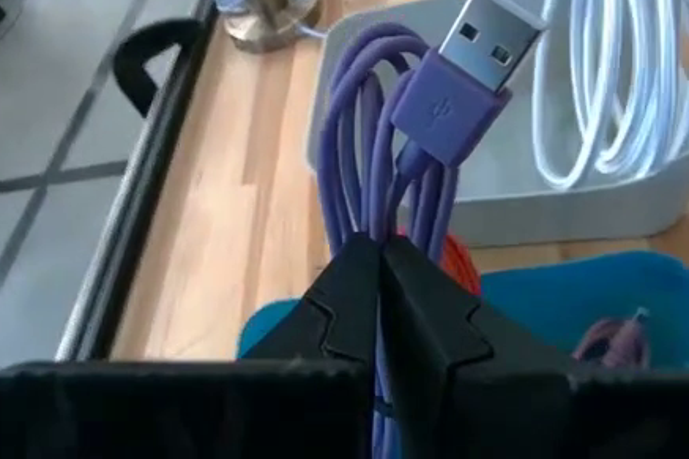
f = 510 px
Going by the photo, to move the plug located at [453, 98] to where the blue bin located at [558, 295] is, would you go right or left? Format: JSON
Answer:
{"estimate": "right"}
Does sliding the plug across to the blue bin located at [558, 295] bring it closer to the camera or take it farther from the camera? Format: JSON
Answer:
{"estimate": "farther"}
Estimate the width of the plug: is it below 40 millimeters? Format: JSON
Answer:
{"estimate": true}
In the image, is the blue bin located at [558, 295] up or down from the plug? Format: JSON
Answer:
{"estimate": "down"}
